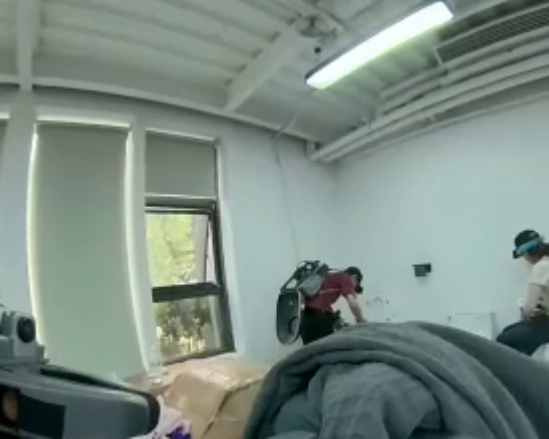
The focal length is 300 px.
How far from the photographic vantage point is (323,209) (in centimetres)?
366.4

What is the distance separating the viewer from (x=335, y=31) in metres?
1.946

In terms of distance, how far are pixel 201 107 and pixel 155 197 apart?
35.15 inches

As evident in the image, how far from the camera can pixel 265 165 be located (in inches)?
134.32

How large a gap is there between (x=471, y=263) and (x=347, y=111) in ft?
6.865

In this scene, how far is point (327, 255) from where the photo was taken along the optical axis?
354.0 centimetres

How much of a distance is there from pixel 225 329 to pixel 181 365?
2.998ft

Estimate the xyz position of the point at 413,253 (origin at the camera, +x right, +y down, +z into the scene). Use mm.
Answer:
(1422, 322, 2915)

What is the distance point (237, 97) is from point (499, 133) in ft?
7.726

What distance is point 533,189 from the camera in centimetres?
196.2

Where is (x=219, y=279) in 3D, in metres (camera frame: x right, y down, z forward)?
(-0.560, 0.582, 3.097)

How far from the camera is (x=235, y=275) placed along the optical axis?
296.6 cm

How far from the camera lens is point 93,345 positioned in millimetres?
2301

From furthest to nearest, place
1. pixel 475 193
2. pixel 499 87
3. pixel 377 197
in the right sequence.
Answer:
pixel 377 197 → pixel 475 193 → pixel 499 87

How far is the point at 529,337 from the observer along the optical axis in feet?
4.604

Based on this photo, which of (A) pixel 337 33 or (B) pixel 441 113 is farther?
(B) pixel 441 113

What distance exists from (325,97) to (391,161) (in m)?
0.994

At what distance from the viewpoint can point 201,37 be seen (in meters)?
2.309

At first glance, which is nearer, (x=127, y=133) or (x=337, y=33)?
(x=337, y=33)

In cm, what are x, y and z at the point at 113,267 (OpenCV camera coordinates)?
(-135.6, 34.9, 255.1)

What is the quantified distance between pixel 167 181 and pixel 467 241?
9.367 ft

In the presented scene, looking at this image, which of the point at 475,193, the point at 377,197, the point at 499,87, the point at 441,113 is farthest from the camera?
the point at 377,197
